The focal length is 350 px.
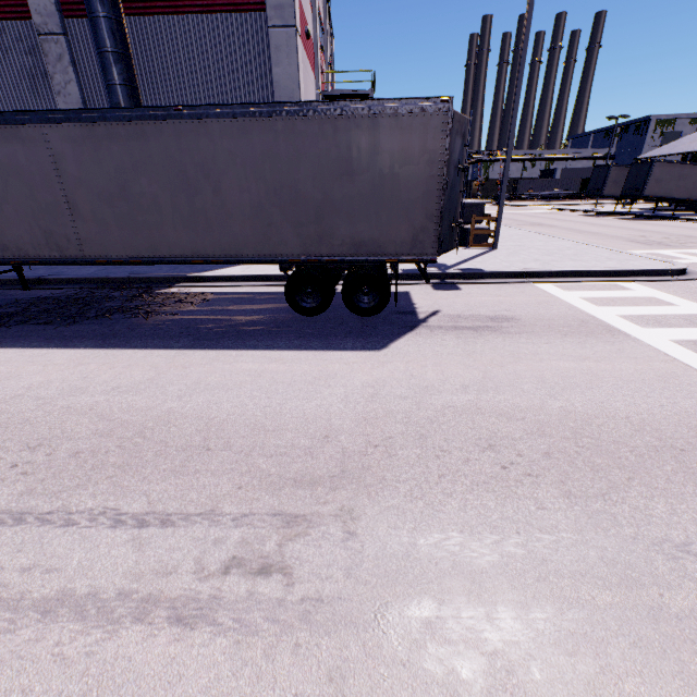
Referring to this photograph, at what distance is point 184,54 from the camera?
1232 centimetres

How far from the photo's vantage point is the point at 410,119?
6.21m

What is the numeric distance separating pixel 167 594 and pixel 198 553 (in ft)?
1.02

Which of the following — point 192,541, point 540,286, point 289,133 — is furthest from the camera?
point 540,286

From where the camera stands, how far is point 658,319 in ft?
23.8

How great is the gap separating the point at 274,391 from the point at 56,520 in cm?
255

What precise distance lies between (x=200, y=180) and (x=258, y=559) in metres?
6.80

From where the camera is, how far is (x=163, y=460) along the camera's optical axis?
12.0ft

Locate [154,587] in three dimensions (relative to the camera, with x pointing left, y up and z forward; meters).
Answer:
(1.37, -1.69, 2.46)

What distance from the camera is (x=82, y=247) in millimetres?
7508

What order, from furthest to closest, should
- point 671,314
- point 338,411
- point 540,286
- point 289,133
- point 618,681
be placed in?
point 540,286
point 671,314
point 289,133
point 338,411
point 618,681

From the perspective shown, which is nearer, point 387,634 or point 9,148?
point 387,634

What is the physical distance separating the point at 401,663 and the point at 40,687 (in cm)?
205

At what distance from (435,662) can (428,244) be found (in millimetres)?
6480

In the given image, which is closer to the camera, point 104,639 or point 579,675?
point 579,675

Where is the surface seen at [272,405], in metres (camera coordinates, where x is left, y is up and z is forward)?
(0.99, -0.75, 4.55)

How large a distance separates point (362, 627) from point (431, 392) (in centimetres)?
301

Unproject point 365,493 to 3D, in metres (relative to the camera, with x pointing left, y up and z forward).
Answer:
(-0.15, -1.33, 3.19)

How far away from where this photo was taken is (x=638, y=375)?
202 inches

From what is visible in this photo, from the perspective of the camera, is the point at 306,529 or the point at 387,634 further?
the point at 306,529

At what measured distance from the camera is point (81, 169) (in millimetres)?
6871

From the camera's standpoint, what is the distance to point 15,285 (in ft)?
35.6

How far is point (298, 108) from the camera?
6234 mm
